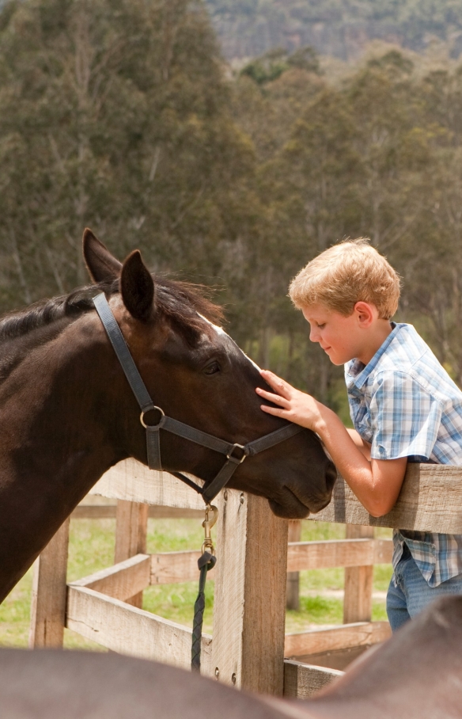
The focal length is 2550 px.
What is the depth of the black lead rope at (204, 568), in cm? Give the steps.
Edge pixels: (212, 505), (197, 671)
True size ≈ 34.0 cm
Apparent size = √((212 − 197)² + (671 − 505)²) = 167 px
Depth = focal length × true size ÷ apparent size = 2550 × 34.0 ÷ 167 = 519.2 cm
